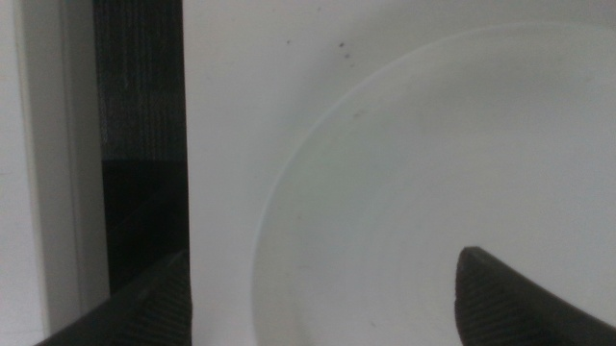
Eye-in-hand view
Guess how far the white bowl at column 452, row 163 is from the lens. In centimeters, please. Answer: 16.1cm
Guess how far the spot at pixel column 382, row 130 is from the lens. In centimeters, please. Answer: 15.9cm
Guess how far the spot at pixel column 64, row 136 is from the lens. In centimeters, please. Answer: 17.1cm
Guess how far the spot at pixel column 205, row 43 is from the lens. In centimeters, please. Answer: 15.4cm
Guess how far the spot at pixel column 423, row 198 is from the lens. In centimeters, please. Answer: 16.4cm
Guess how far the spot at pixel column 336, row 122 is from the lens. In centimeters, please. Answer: 15.9cm
